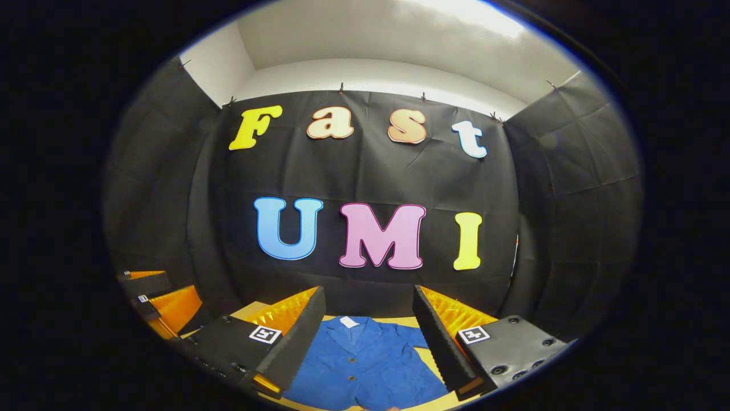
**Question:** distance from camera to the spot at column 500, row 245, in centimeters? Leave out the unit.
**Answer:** 72.8

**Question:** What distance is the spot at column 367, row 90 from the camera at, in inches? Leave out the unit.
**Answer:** 36.1

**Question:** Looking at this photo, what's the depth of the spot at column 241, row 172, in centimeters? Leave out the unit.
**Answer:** 77.4

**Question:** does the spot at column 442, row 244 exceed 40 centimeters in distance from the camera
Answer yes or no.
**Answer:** Yes

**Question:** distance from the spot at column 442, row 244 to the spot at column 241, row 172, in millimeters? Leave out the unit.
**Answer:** 1062

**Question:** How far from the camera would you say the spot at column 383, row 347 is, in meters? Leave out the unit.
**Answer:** 0.456

